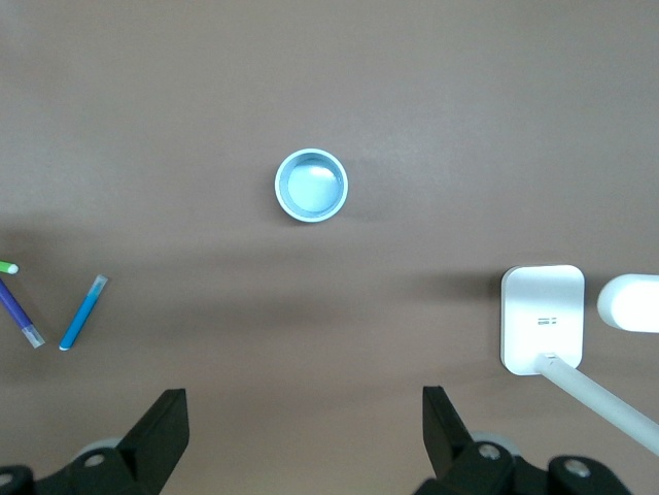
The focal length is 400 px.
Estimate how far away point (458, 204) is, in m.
0.59
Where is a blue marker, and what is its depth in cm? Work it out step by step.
Pixel: (85, 308)
Opposite edges: (63, 349), (103, 275)
Apparent span = √((103 - 63)² + (349 - 275)²) = 84 px
True span ≈ 13.3 cm
Depth = focal length × true span / apparent span = 400 × 13.3 / 84 = 63.3 cm
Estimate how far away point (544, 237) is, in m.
0.60
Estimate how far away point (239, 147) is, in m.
0.59
